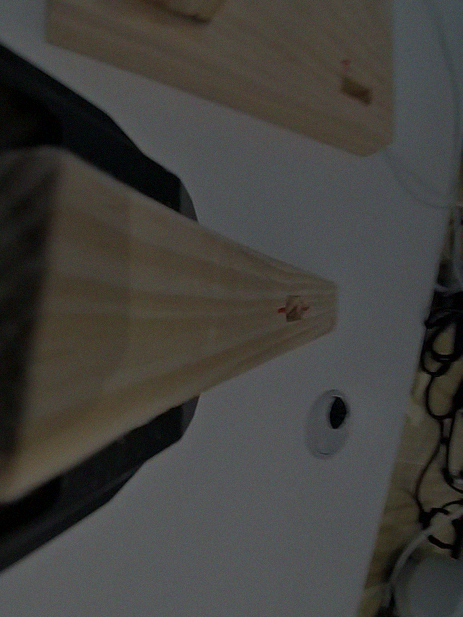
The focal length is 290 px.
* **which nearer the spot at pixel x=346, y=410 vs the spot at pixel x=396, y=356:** the spot at pixel x=346, y=410
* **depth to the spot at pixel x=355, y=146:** 234 mm
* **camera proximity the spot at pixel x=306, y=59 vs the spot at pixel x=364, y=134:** the spot at pixel x=306, y=59
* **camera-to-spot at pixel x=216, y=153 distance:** 180 mm
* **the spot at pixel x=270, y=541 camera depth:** 219 mm
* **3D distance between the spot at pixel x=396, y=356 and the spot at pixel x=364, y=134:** 214 mm
